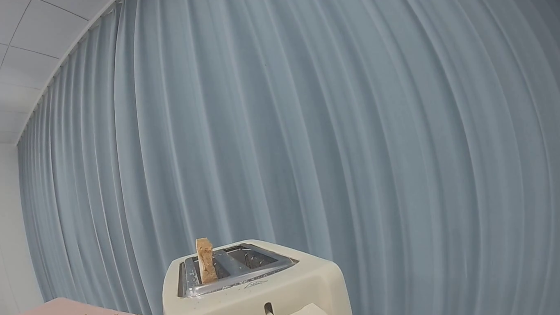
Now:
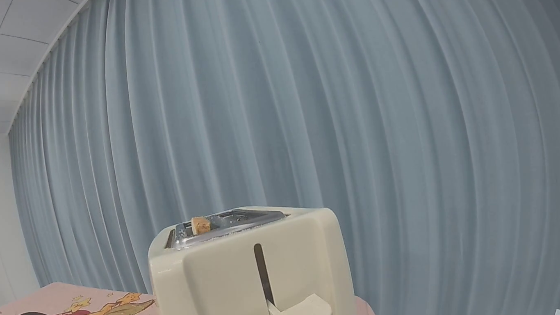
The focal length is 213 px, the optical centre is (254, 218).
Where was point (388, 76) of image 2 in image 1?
[393, 99]
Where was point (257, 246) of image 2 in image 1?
[267, 305]
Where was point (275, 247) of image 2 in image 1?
[284, 304]
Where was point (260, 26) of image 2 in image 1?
[266, 50]
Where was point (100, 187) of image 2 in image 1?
[106, 203]
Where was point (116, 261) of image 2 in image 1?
[120, 277]
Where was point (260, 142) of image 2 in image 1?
[266, 166]
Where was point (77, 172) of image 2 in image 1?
[84, 187]
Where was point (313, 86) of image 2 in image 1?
[319, 110]
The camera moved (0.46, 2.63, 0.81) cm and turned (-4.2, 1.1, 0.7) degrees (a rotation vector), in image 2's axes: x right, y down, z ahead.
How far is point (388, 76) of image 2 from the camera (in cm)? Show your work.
Same point in image 1: (393, 99)
Lens distortion: too large to triangulate
Depth ≈ 58.7 cm
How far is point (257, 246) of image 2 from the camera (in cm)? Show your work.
Same point in image 1: (267, 305)
Lens distortion: small
Without the rotation = (267, 305) rotated by (4.2, -1.1, -0.7) degrees = (264, 287)
Disparity in y = 287 − 246 = 41 px
Pixels from centre = 287 − 218 = 69 px
Depth = (focal length × move down − pixels from centre × move ahead) ÷ disparity = (213 × 2.63 − 69 × 0.81) ÷ 41 = (560.19 − 55.89) ÷ 41 = 504.3 ÷ 41 = 12.3 cm
